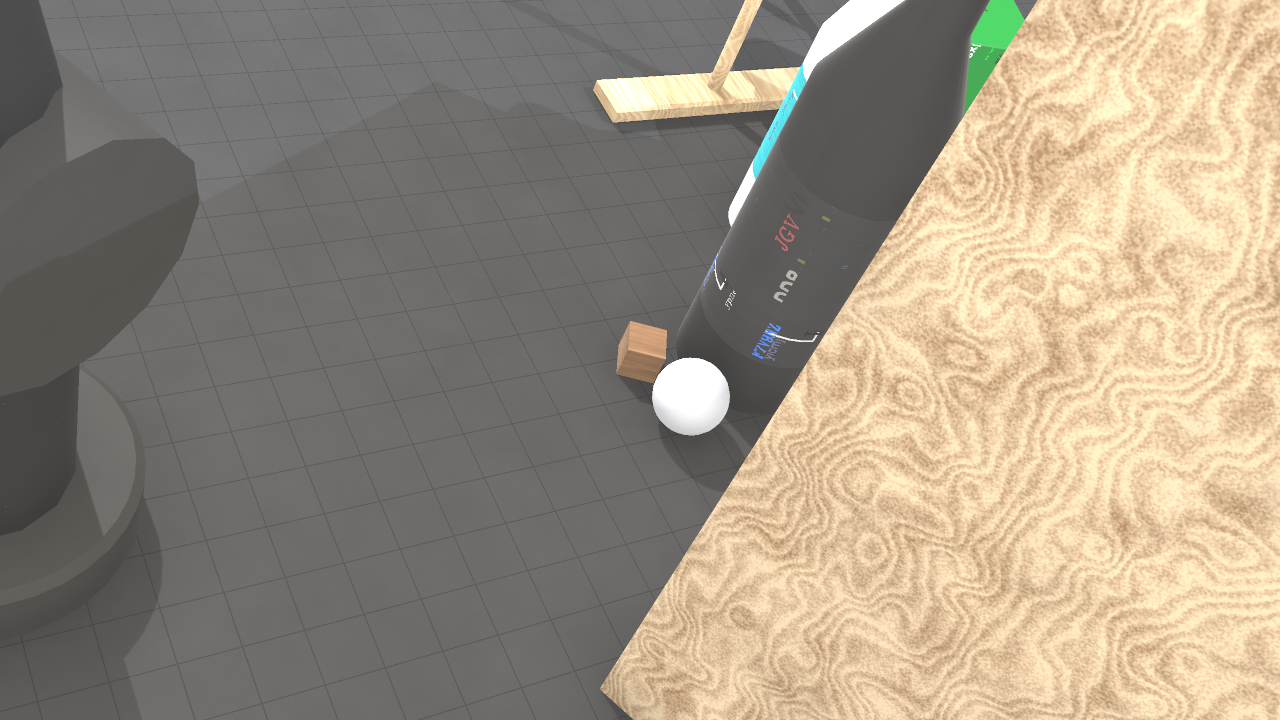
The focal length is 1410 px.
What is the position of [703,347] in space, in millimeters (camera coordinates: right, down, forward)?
(33, -7, 743)

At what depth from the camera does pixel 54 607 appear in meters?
0.55

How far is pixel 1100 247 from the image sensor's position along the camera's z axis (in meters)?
0.38

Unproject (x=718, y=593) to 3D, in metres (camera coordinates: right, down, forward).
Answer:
(0.030, 0.090, 0.542)

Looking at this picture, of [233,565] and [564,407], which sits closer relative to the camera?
[233,565]

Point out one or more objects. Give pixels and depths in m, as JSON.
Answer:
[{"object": "block", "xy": [641, 352], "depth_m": 0.732}]

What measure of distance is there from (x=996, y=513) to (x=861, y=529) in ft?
0.18

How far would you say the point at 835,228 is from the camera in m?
0.66

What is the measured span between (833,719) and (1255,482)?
0.685ft

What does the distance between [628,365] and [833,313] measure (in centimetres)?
11.2

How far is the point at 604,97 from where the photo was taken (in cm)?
87.8

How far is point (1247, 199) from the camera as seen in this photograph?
1.132ft

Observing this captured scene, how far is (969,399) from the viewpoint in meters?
0.42

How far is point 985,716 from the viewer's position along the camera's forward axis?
0.49 metres

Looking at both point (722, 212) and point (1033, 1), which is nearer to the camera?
point (722, 212)

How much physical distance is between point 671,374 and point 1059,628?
0.982 ft

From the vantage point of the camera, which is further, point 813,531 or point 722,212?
point 722,212

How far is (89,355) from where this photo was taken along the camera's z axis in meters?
0.47
